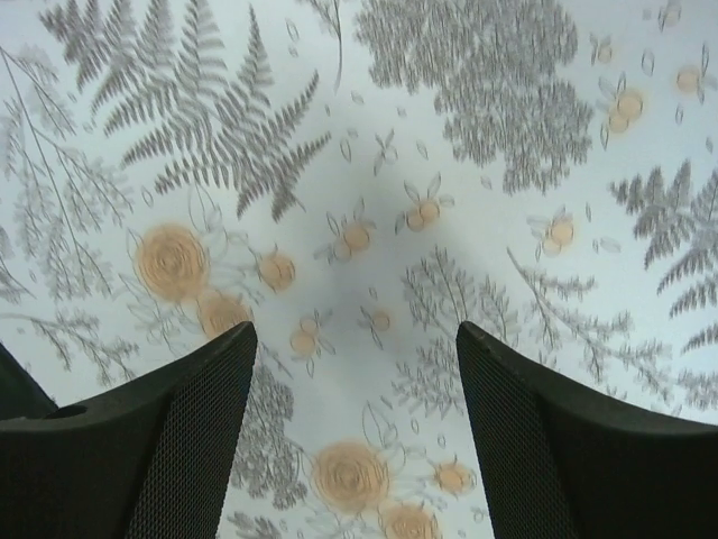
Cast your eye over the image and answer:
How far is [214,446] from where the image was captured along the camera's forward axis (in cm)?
10.7

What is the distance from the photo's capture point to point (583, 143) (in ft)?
0.630

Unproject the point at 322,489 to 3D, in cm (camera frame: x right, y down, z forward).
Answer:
(-2.0, 11.6, 23.7)

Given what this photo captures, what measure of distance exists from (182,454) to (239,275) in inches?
5.60

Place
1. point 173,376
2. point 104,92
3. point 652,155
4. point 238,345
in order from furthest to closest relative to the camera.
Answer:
point 104,92
point 652,155
point 238,345
point 173,376

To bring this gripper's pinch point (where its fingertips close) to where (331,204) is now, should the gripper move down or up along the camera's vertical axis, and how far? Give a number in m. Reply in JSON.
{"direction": "up", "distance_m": 0.052}

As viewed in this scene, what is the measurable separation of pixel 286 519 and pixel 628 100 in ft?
0.879

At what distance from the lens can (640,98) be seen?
0.611 ft

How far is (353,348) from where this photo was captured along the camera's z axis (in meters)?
0.222

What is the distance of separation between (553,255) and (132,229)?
0.209 m

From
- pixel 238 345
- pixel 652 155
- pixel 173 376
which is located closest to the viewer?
pixel 173 376

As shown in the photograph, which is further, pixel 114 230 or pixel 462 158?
pixel 114 230

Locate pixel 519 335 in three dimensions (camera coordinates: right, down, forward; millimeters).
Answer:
(76, 29, 209)

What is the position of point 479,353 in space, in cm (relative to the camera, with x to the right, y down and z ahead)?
(3.3, 2.2, 12.3)

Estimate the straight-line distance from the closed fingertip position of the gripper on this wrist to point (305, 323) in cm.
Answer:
7.9

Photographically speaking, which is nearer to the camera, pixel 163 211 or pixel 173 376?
pixel 173 376

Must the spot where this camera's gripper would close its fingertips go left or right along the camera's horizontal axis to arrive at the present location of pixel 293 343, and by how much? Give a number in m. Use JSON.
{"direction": "left", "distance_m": 0.032}

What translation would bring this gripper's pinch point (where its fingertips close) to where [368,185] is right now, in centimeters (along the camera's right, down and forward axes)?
(0.6, -6.1, 5.9)

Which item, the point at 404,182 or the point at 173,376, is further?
the point at 404,182

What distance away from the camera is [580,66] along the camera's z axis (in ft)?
0.616

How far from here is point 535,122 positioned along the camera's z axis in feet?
0.635

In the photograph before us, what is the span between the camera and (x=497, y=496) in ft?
0.349

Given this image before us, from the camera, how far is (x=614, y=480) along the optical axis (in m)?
0.057

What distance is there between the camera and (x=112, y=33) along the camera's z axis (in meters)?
0.214

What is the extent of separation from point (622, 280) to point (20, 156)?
0.308m

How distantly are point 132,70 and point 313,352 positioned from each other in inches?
6.54

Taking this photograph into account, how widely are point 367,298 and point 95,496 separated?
162mm
